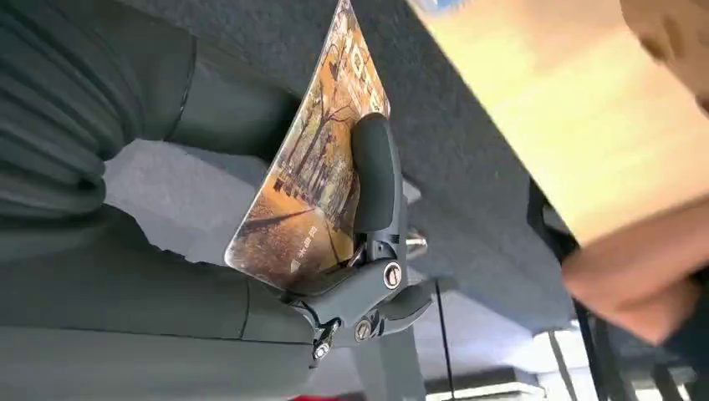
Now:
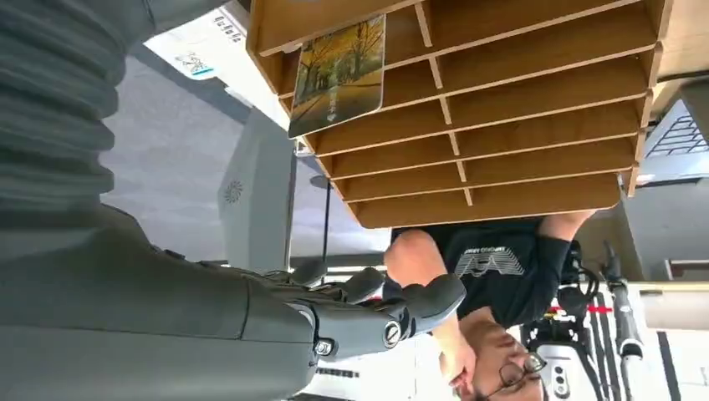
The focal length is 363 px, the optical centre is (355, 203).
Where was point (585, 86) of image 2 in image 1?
out of view
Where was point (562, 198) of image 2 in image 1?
out of view
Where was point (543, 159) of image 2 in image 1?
out of view
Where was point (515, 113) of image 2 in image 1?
out of view
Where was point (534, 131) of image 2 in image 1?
out of view
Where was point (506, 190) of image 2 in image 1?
out of view
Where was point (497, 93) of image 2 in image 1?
out of view
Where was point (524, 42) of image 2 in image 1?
out of view
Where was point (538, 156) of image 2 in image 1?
out of view
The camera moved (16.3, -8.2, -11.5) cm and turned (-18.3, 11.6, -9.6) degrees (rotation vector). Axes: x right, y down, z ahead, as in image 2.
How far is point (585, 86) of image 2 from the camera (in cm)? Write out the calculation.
Match in image 1: out of view, so can't triangulate
Depth ~ 19.3 cm
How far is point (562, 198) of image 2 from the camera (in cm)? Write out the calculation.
Match in image 1: out of view, so can't triangulate
Depth ~ 25.1 cm
